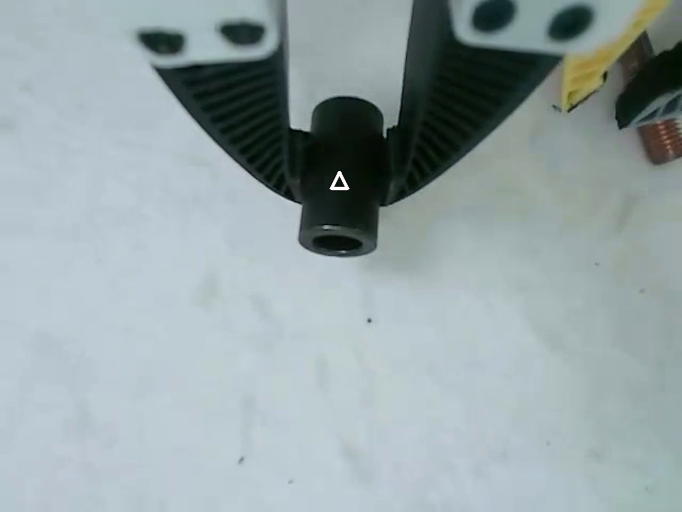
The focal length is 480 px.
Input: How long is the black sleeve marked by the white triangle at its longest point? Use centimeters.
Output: 4.1
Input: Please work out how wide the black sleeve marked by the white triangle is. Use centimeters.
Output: 2.2
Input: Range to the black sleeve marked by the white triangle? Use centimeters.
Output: 11.4
